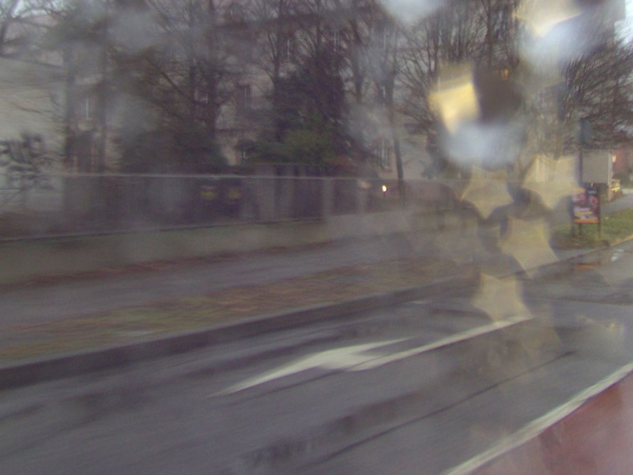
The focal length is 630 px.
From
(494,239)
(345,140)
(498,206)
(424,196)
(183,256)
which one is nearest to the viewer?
(183,256)

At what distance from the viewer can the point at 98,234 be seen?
10286mm

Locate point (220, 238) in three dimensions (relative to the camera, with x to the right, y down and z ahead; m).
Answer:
(-1.61, 0.01, 10.50)

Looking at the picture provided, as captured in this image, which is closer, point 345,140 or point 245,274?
point 245,274

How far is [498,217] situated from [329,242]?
1013 centimetres

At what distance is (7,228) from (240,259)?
366cm

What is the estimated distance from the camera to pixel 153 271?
882 cm

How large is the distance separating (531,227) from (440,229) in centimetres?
363

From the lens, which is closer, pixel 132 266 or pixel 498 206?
pixel 132 266

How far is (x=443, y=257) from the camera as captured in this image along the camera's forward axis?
1166cm

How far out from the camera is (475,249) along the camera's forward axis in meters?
13.0

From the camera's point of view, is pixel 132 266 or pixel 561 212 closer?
pixel 132 266

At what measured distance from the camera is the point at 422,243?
1352 cm

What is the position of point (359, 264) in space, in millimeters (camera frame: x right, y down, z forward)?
(666, 409, 10133)

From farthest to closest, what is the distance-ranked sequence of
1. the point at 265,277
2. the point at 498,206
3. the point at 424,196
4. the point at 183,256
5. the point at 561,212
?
the point at 561,212 > the point at 498,206 > the point at 424,196 > the point at 183,256 > the point at 265,277

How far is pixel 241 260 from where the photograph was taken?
33.1 feet

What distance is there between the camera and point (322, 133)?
21264mm

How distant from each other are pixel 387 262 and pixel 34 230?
17.7 ft

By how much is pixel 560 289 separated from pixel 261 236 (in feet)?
16.2

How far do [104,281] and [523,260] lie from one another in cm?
757

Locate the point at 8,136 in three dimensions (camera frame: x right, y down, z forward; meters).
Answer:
(-10.24, -3.19, 20.21)

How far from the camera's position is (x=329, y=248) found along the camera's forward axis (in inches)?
471

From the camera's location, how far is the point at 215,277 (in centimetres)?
852
